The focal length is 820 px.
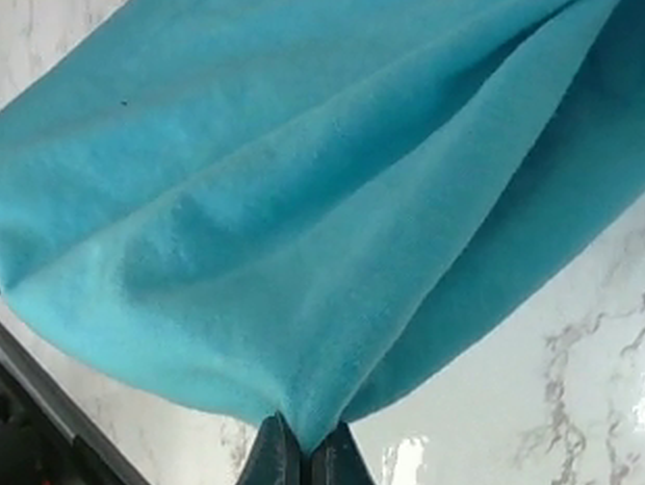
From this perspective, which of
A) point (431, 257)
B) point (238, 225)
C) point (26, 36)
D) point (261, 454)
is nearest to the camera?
point (261, 454)

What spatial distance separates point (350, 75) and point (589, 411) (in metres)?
0.134

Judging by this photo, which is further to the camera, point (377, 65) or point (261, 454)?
point (377, 65)

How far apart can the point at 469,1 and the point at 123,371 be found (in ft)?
0.379

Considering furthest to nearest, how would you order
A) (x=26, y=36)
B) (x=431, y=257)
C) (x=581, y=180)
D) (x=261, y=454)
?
1. (x=26, y=36)
2. (x=581, y=180)
3. (x=431, y=257)
4. (x=261, y=454)

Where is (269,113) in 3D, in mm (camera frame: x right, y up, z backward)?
(-13, 30, -198)

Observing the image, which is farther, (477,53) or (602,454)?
(602,454)

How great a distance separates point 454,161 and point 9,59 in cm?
48.4

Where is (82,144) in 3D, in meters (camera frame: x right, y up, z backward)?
(-0.062, 0.025, -0.214)

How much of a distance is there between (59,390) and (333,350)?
1.738ft

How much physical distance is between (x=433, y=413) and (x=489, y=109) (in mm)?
168

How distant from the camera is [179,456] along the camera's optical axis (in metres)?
0.466

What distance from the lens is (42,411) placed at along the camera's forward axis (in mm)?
615

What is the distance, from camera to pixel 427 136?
17.2 cm

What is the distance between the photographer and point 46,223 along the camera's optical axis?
211 millimetres

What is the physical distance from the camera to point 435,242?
14.9 centimetres

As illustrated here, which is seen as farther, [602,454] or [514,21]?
[602,454]

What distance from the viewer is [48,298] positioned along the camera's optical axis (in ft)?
0.641

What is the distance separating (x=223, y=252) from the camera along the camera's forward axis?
17.4 cm

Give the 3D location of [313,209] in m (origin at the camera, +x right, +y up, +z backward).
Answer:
(-0.002, 0.007, -0.178)

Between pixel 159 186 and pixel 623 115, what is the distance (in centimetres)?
11.7

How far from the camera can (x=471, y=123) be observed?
0.533 feet

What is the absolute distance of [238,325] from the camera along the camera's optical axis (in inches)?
5.90
